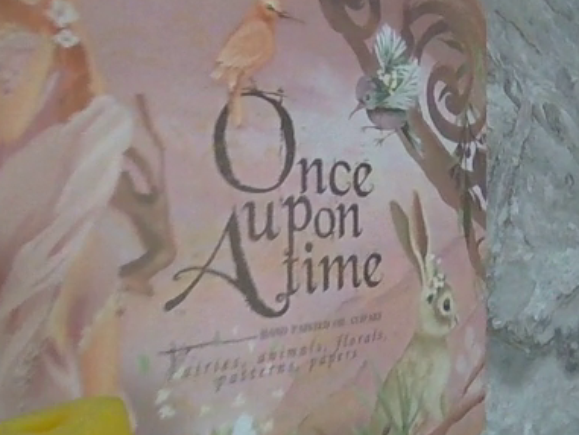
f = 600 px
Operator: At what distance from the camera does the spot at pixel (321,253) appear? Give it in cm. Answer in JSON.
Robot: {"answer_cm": 17.2}
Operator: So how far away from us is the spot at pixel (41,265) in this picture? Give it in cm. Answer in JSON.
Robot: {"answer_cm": 12.5}
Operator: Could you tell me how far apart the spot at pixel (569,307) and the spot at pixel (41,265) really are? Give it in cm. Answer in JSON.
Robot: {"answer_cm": 43.0}
